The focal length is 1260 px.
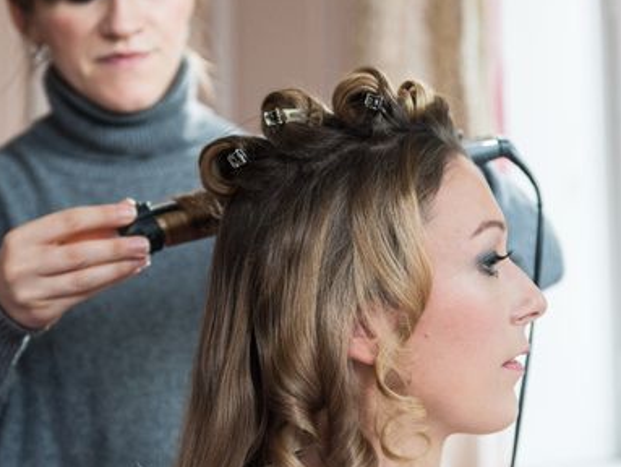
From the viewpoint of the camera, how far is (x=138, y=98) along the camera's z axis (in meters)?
1.45

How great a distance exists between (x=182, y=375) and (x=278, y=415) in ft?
1.25

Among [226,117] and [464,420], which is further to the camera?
[226,117]

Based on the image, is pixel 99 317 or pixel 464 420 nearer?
pixel 464 420

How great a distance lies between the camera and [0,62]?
331 cm

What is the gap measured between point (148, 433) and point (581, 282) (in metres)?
1.49

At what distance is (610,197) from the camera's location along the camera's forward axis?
107 inches

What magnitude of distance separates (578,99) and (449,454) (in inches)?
31.4

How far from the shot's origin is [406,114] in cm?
115

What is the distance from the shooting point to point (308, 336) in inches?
41.5

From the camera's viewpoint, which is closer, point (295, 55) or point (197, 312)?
point (197, 312)

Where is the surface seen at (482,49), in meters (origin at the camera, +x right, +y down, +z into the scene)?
(0.33, -0.36, 2.45)

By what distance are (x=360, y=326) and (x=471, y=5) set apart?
58.6 inches

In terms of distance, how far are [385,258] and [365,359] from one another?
88mm

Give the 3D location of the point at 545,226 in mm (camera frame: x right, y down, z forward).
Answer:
(267, -8, 1442)

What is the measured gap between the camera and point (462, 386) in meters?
1.08

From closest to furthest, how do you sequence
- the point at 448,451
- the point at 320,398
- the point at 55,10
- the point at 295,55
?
the point at 320,398
the point at 55,10
the point at 448,451
the point at 295,55

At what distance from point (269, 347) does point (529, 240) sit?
1.52 ft

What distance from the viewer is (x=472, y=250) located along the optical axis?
110 cm

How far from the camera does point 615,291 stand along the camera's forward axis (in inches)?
108

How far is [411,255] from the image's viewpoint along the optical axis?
3.50ft

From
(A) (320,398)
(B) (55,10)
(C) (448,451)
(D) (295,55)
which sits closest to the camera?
(A) (320,398)

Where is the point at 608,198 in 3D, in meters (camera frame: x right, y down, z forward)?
(0.64, -0.07, 2.72)
